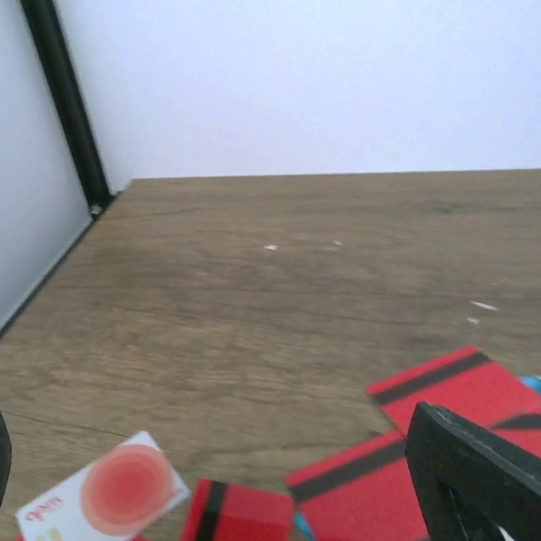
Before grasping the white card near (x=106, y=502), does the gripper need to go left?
Yes.
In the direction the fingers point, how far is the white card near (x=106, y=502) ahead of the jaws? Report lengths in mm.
101 mm.
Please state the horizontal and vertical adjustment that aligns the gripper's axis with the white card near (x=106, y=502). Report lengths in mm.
57 mm left and 152 mm down.
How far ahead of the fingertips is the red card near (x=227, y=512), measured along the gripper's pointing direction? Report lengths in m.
0.088 m.
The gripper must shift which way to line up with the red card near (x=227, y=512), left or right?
Right.
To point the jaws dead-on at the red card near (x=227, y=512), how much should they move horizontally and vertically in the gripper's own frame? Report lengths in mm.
11 mm right and 143 mm down.
